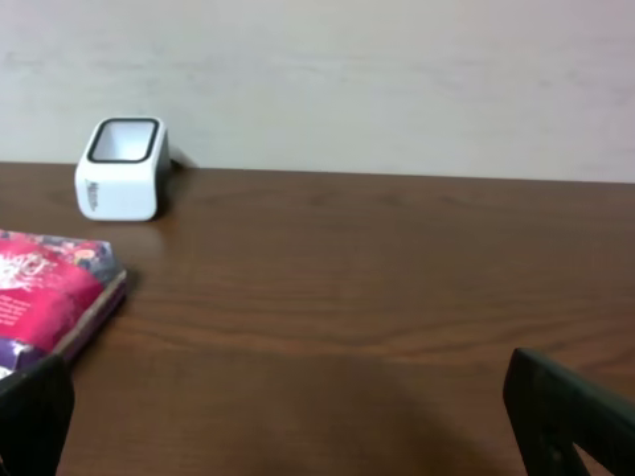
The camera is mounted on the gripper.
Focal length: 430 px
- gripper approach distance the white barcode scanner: 38.4 centimetres
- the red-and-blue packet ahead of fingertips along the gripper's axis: 15.9 centimetres
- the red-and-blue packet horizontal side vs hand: Left
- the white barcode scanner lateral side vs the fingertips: Left
